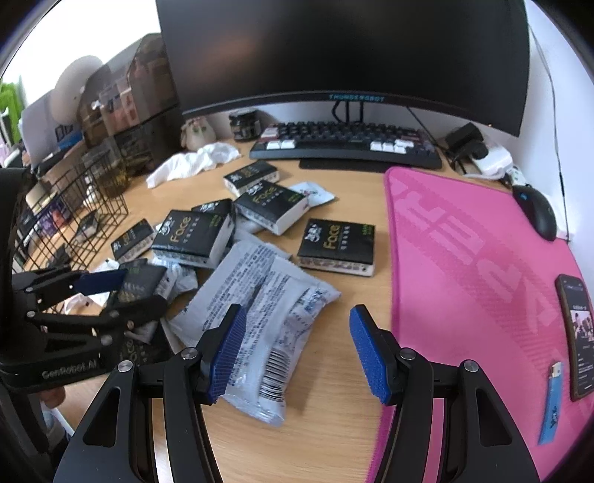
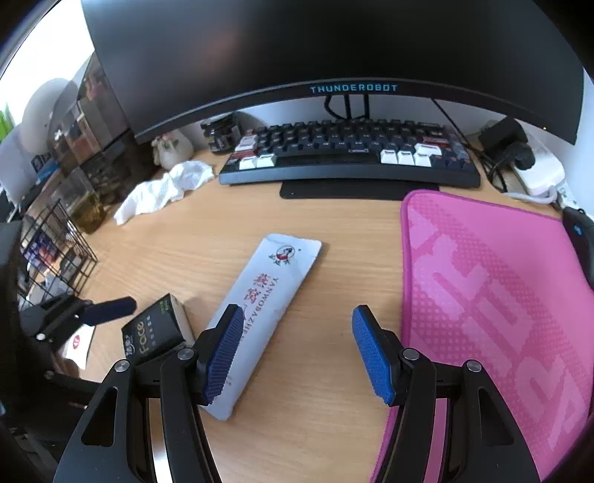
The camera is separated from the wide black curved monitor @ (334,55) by 131mm.
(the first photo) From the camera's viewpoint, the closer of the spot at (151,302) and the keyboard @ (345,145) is the spot at (151,302).
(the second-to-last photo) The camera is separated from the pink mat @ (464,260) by 179mm.
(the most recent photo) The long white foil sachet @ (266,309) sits 153mm from the camera.
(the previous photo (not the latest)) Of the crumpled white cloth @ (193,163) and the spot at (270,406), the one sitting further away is the crumpled white cloth @ (193,163).
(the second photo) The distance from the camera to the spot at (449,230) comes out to 165mm.
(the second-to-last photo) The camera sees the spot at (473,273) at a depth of 169mm.
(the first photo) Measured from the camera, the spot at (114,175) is 351mm away.
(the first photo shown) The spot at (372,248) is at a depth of 181mm.
